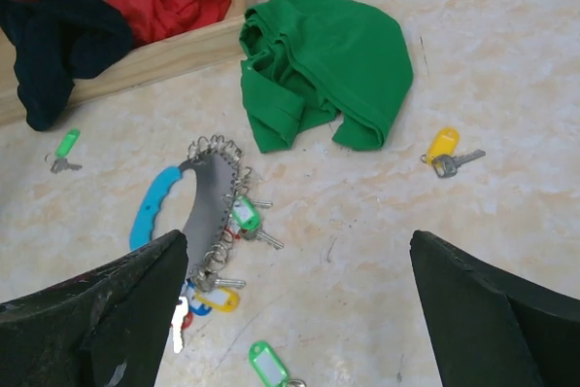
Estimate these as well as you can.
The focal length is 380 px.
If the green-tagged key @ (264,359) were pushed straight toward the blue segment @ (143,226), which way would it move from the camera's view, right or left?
Left.
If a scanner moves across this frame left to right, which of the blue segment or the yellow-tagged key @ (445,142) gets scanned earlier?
The blue segment.
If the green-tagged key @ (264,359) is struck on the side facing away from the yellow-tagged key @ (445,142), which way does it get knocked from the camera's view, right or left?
Right.
